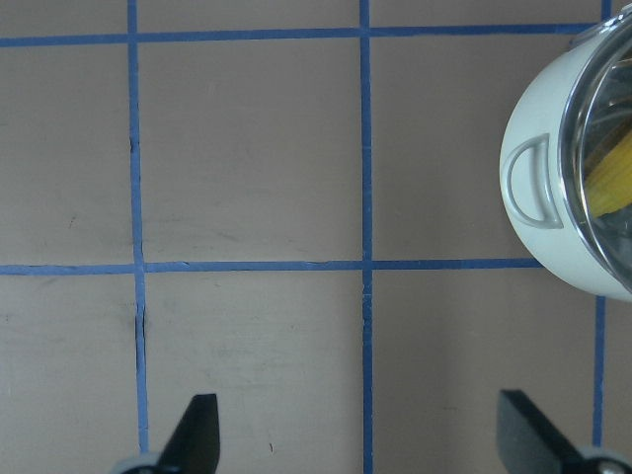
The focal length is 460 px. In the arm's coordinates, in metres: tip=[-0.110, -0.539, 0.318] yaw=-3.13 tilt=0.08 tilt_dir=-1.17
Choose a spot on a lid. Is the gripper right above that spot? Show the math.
Lid: pixel (593, 104)
Going straight down, the gripper lands at: (340, 285)
Gap right in the picture ~ 0.188 m
Gap up in the picture ~ 0.150 m
Picture right, in the arm's axes = (cos(yaw), sin(yaw)) = (cos(-3.13), sin(-3.13)) = (-1.000, -0.012)
Picture up, in the arm's axes = (-sin(yaw), cos(yaw)) = (0.012, -1.000)
Move = gap right * picture right + gap up * picture up = 0.188 * (-1.000, -0.012) + 0.150 * (0.012, -1.000) = (-0.186, -0.152) m
New position = tip + move = (-0.110, -0.539) + (-0.186, -0.152) = (-0.296, -0.691) m
Length of the move = sqrt((-0.186)**2 + (-0.152)**2) = 0.240 m
Lined up (within 0.02 m)? 0.240 >= 0.02, so no
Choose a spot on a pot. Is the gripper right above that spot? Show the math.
Pot: pixel (567, 142)
Going straight down, the gripper lands at: (340, 285)
Gap right in the picture ~ 0.163 m
Gap up in the picture ~ 0.120 m
Picture right, in the arm's axes = (cos(yaw), sin(yaw)) = (cos(-3.13), sin(-3.13)) = (-1.000, -0.012)
Picture up, in the arm's axes = (-sin(yaw), cos(yaw)) = (0.012, -1.000)
Move = gap right * picture right + gap up * picture up = 0.163 * (-1.000, -0.012) + 0.120 * (0.012, -1.000) = (-0.162, -0.122) m
New position = tip + move = (-0.110, -0.539) + (-0.162, -0.122) = (-0.272, -0.661) m
Length of the move = sqrt((-0.162)**2 + (-0.122)**2) = 0.203 m
Lined up (within 0.02 m)? 0.203 >= 0.02, so no
